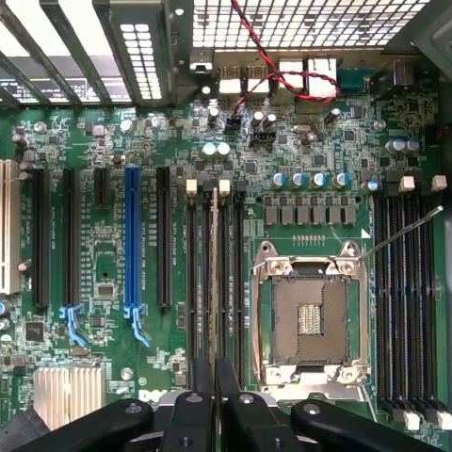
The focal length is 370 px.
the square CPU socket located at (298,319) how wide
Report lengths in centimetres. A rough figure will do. 5 cm
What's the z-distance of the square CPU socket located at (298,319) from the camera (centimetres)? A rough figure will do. 24 cm
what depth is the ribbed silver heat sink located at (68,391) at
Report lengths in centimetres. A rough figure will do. 24 cm
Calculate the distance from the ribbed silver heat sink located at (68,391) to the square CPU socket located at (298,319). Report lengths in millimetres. 158 mm
